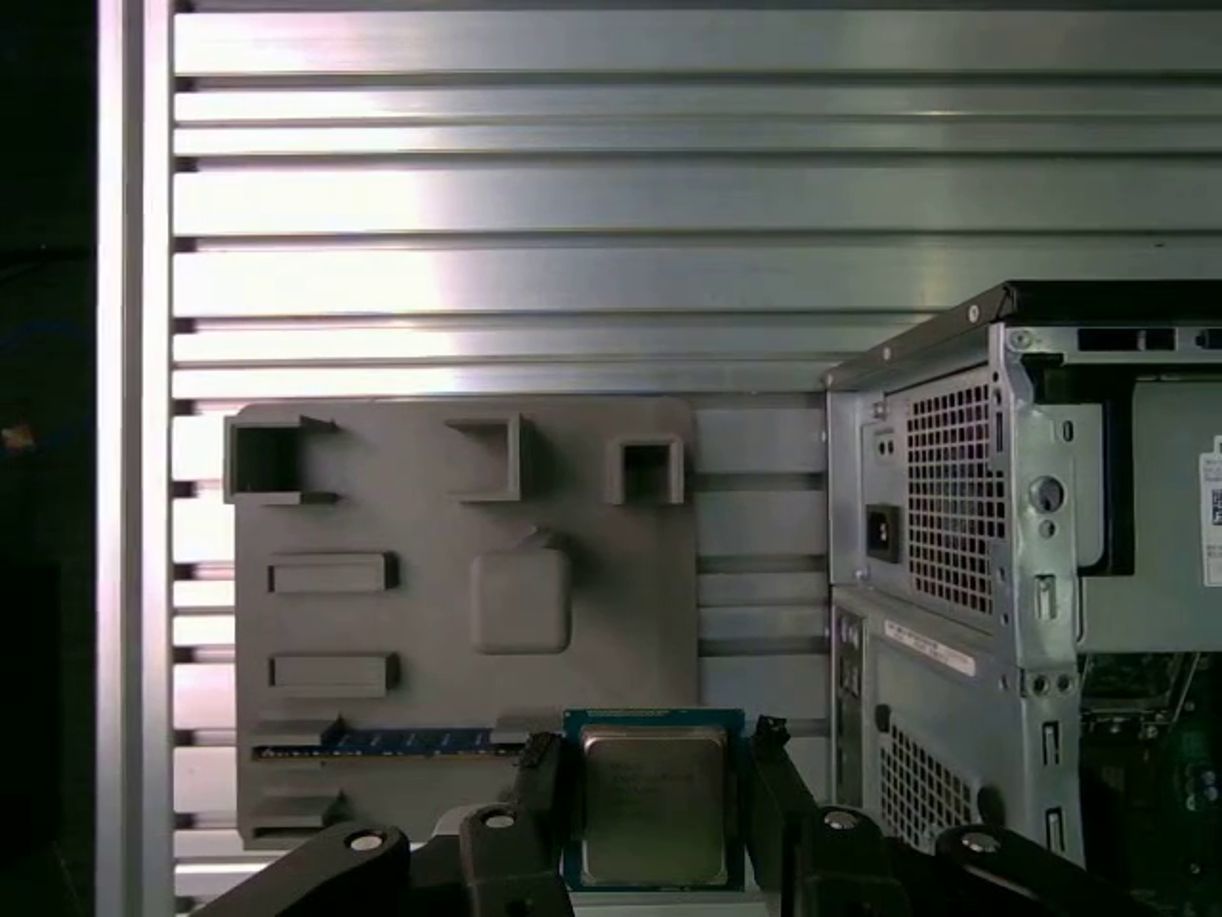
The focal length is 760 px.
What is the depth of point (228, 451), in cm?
31.9
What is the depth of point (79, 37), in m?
1.217
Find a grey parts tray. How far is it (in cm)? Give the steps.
Location: (375, 514)
Edge pixels: (236, 625), (695, 615)
Size in the image = √((695 - 236)² + (625 - 615)²) = 459 px
True size ≈ 21.8 cm
Distance = focal length · true size / size in the image = 760 · 21.8 / 459 = 36.1 cm
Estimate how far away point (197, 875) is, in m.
0.361
